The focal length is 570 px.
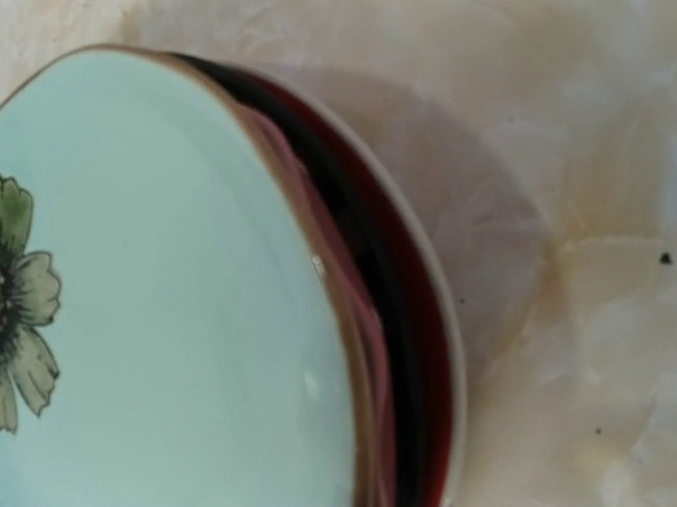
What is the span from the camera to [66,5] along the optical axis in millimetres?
257

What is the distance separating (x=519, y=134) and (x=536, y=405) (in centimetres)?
7.6

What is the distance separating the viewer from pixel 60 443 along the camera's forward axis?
179 millimetres

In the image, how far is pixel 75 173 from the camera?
0.534 ft

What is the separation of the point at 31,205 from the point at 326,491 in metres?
0.139

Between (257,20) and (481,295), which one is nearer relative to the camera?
(481,295)

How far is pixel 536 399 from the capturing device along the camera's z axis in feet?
0.498

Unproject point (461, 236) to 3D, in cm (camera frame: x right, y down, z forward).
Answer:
(3.5, -0.5, 16.2)

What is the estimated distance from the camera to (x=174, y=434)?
0.146 m

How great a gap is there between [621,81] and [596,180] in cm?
2.7

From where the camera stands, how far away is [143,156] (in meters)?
0.141

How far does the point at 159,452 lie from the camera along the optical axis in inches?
5.92

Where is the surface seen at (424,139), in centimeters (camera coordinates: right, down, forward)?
(2.6, -3.4, 16.7)

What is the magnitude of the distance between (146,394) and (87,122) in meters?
0.079

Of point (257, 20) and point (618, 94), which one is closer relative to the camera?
point (618, 94)

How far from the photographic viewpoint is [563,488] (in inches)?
5.81

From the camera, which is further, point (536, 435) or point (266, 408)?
point (536, 435)

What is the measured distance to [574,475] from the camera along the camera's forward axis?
0.480ft

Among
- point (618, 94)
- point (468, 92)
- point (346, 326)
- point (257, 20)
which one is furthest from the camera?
point (257, 20)

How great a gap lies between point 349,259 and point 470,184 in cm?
6.6

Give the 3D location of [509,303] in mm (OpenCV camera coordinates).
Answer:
(47, 14, 156)

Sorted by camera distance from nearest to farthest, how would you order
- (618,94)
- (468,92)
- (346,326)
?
(346,326) < (618,94) < (468,92)

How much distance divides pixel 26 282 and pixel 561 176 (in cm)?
17.6
